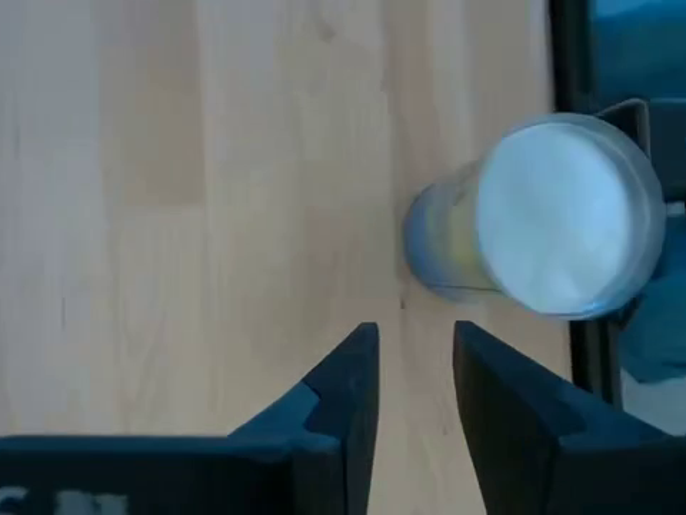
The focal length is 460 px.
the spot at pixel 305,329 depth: 23.4 centimetres
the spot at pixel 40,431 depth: 21.8 centimetres
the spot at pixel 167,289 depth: 22.7 centimetres
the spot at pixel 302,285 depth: 23.4 centimetres
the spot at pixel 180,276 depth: 22.8 centimetres
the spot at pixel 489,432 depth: 7.7 centimetres
